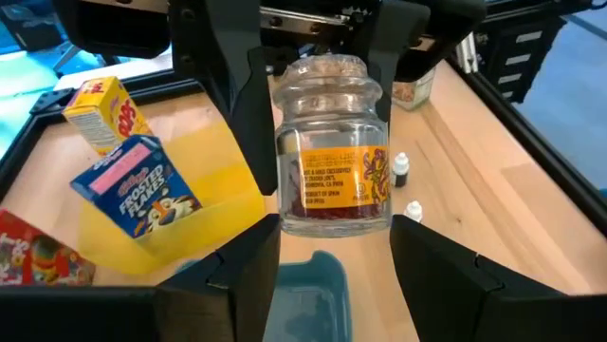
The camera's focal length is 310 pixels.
the jar at (x=332, y=132) alignment move from the tool axis:
0 cm left / 4 cm up.
the red carton at (x=39, y=261) sideways correction:
26 cm left.
the blue carton at (x=134, y=185) separation from fingertips:
24 cm.
end effector to the red carton at (x=39, y=261) axial:
14 cm.
camera range to the jar at (x=332, y=132):
9 cm.
